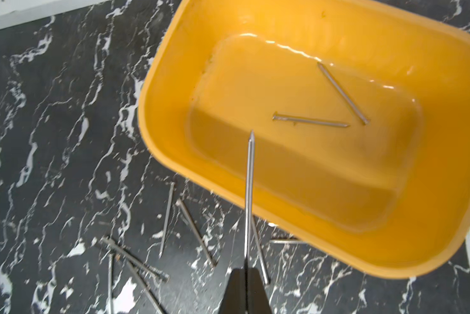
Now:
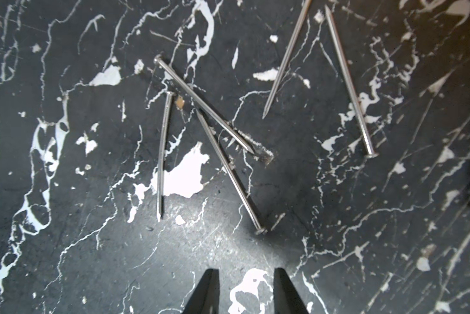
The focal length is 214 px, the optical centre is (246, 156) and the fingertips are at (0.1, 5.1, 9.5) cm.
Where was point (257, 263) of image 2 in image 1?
out of view
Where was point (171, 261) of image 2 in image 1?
out of view
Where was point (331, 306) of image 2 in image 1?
out of view
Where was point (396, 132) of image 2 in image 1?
[223, 252]
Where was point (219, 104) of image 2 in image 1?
[138, 254]
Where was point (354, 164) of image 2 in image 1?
[208, 273]
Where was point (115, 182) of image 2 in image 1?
[85, 312]
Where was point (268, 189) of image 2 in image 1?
[169, 296]
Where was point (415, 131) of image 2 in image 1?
[231, 249]
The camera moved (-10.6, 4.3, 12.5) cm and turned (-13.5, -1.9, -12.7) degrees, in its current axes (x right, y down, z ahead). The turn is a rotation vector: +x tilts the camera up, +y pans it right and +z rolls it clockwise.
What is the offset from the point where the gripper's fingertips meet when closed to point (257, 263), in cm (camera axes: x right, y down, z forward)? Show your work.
Match in image 1: out of view, so can't triangulate
Depth by eye ≈ 12.7 cm
Right of the camera ≈ 0.7 cm
Down from the camera ≈ 5.9 cm
Offset = (right, down, depth) − fingertips = (0.7, 5.9, 12.7) − (0.1, 5.1, 9.5) = (0.6, 0.8, 3.2) cm
Between the fingers? no
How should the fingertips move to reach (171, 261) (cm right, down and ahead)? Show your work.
Match in image 1: out of view, so can't triangulate
Depth by eye ≈ 13.7 cm
Right of the camera ≈ -4.8 cm
Down from the camera ≈ 6.2 cm
Offset = (right, down, depth) − fingertips = (-4.8, 6.2, 13.7) − (0.1, 5.1, 9.5) = (-4.9, 1.1, 4.2) cm
Between the fingers? no
